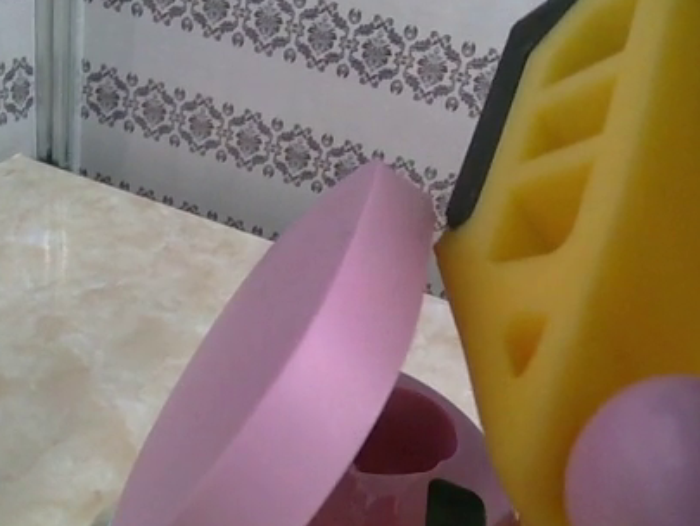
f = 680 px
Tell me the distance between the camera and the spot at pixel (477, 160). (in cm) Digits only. 8.0
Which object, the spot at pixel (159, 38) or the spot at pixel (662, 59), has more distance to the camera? spot at pixel (159, 38)
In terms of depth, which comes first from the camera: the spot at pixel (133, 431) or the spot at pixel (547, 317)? spot at pixel (547, 317)
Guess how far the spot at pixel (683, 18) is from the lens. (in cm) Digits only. 6.6
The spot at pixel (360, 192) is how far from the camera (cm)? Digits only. 7.3
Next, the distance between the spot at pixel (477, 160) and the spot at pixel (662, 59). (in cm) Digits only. 2.3
